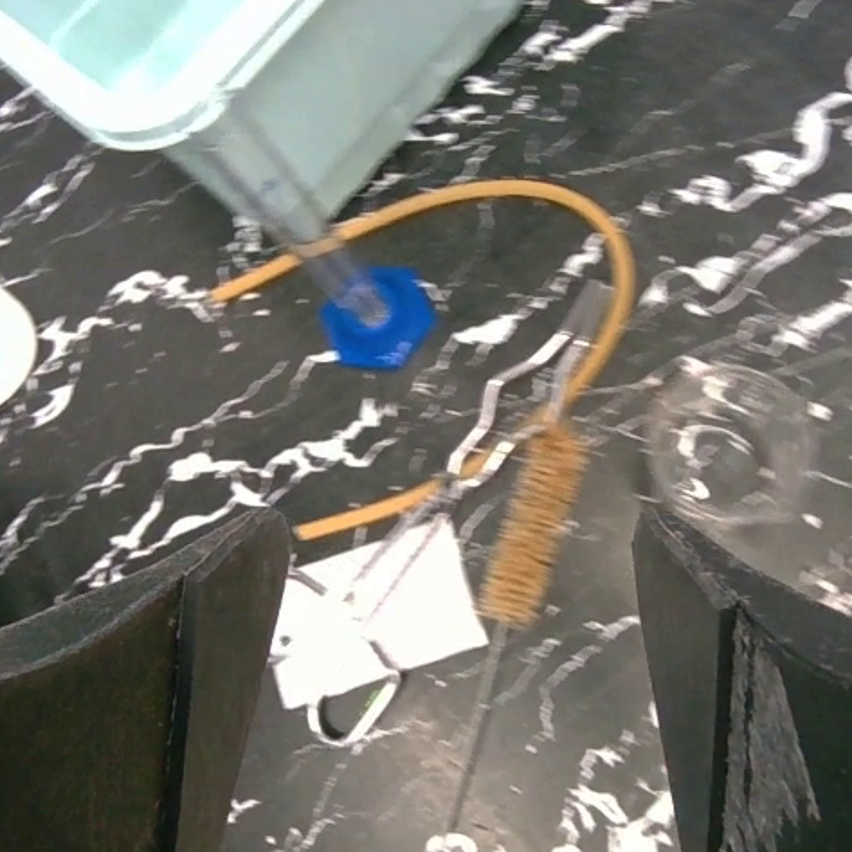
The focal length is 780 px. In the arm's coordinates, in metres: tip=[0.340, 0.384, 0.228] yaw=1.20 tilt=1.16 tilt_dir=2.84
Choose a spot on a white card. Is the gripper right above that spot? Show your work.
White card: at (429, 627)
Spot straight below the gripper: (555, 598)
Offset right in the image ≈ -0.057 m
Offset up in the image ≈ -0.011 m
Image right, in the arm's axes = (cos(yaw), sin(yaw)) = (cos(1.20), sin(1.20)) = (0.362, 0.932)
Image up, in the arm's axes = (-sin(yaw), cos(yaw)) = (-0.932, 0.362)
Move = offset right * image right + offset up * image up = -0.057 * (0.362, 0.932) + (-0.011) * (-0.932, 0.362) = (-0.010, -0.057) m
Goal = tip + move = (0.340, 0.384) + (-0.010, -0.057) = (0.330, 0.327) m
Length of the move = sqrt((-0.010)^2 + (-0.057)^2) = 0.058 m
Lined up (within 0.02 m)? 0.058 >= 0.02, so no
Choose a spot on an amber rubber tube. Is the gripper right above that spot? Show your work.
Amber rubber tube: at (492, 190)
Spot straight below the gripper: (555, 598)
Offset right in the image ≈ -0.022 m
Offset up in the image ≈ 0.198 m
Image right, in the arm's axes = (cos(yaw), sin(yaw)) = (cos(1.20), sin(1.20)) = (0.362, 0.932)
Image up, in the arm's axes = (-sin(yaw), cos(yaw)) = (-0.932, 0.362)
Move = offset right * image right + offset up * image up = -0.022 * (0.362, 0.932) + 0.198 * (-0.932, 0.362) = (-0.193, 0.051) m
Goal = tip + move = (0.340, 0.384) + (-0.193, 0.051) = (0.147, 0.435) m
Length of the move = sqrt((-0.193)^2 + 0.051^2) = 0.200 m
Lined up (within 0.02 m)? 0.200 >= 0.02, so no
